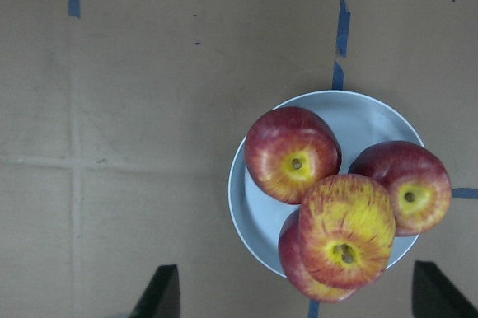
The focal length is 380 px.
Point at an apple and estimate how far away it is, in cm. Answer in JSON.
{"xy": [414, 177], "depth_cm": 28.2}
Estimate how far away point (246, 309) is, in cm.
37.7
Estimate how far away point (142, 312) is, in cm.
11.3
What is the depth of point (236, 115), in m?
0.343
